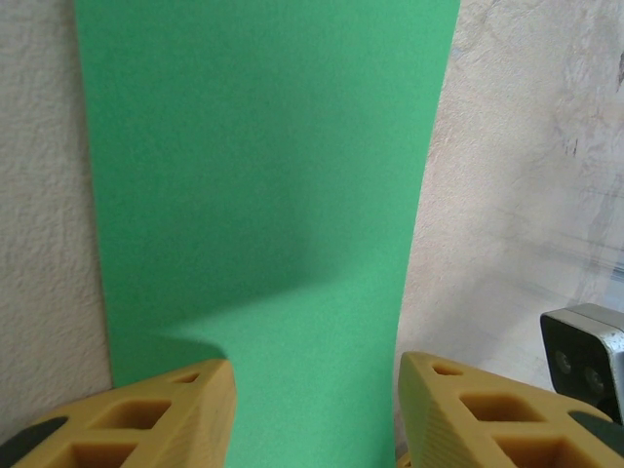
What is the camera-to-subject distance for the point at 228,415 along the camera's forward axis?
0.306 feet

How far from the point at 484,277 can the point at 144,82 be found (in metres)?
0.180

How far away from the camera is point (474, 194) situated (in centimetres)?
15.6

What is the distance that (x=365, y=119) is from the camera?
10.2 cm

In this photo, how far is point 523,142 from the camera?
0.175 metres

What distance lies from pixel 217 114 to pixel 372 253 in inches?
2.68

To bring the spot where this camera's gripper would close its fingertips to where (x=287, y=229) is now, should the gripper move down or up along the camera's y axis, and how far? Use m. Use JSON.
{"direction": "up", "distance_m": 0.035}

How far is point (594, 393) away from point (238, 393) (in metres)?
0.151

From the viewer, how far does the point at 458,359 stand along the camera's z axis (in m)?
0.202

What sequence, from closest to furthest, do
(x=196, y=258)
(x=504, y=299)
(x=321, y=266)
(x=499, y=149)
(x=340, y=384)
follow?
(x=196, y=258), (x=321, y=266), (x=340, y=384), (x=499, y=149), (x=504, y=299)

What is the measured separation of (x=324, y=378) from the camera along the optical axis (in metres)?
0.127

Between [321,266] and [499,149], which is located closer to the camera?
[321,266]

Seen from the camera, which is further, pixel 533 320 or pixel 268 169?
pixel 533 320

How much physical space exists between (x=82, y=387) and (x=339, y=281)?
0.070 metres

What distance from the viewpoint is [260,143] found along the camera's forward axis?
0.274ft

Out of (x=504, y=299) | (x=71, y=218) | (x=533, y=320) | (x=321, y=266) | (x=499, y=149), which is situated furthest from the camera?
(x=533, y=320)

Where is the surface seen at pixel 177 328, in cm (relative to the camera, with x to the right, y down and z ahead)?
(-2.9, 2.1, 8.3)

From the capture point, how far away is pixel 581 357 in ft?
0.523

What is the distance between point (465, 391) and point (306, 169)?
0.059 meters

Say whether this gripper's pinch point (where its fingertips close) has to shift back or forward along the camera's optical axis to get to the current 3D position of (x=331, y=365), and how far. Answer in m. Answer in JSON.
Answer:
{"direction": "forward", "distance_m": 0.033}

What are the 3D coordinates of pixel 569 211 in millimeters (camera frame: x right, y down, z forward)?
(185, -15, 266)

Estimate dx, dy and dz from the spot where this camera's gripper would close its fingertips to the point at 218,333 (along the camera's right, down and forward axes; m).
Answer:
(-0.022, -0.010, -0.002)

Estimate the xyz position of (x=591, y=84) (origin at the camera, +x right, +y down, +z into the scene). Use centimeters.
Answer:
(16.3, -8.5, 21.6)

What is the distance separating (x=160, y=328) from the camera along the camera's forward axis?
80mm

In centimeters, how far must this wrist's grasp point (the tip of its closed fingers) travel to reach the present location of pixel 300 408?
3.7

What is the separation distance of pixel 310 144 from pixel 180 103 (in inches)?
1.33

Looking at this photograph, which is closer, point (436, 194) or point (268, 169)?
point (268, 169)
